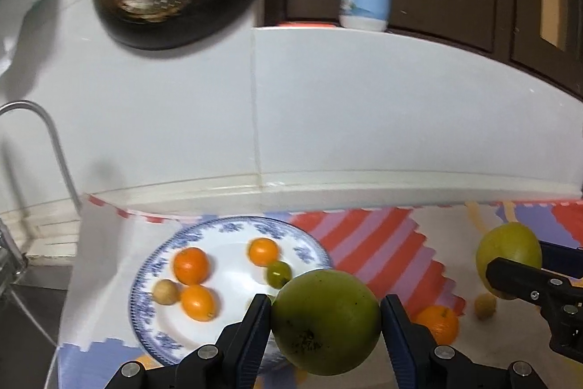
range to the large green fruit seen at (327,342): 9.9 centimetres
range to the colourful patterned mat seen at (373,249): 32.6 centimetres
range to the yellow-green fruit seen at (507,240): 14.7 centimetres
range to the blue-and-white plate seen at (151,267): 26.6 centimetres
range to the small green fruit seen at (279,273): 25.7 centimetres
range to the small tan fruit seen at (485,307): 23.2 centimetres
